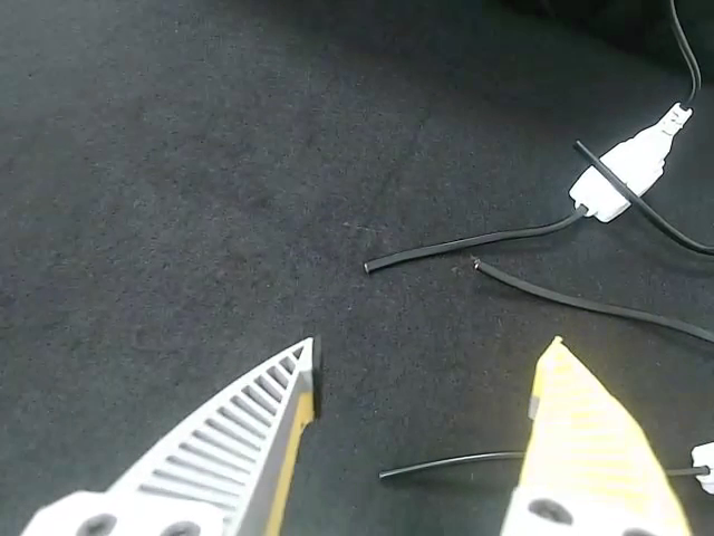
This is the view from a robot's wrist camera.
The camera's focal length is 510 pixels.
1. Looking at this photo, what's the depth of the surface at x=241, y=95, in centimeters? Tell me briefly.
The surface at x=241, y=95 sits 29.3 centimeters from the camera.
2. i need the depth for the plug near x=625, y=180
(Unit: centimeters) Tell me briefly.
The distance between the lens and the plug near x=625, y=180 is 27.5 centimeters.
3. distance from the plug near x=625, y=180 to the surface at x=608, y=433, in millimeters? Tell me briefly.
The distance separating the plug near x=625, y=180 and the surface at x=608, y=433 is roughly 222 millimeters.
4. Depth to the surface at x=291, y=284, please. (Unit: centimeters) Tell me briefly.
The camera is separated from the surface at x=291, y=284 by 23.5 centimeters.
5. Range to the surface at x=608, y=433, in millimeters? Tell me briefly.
Looking through the camera, the surface at x=608, y=433 is about 93 millimeters away.
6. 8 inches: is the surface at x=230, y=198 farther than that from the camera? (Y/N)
Y
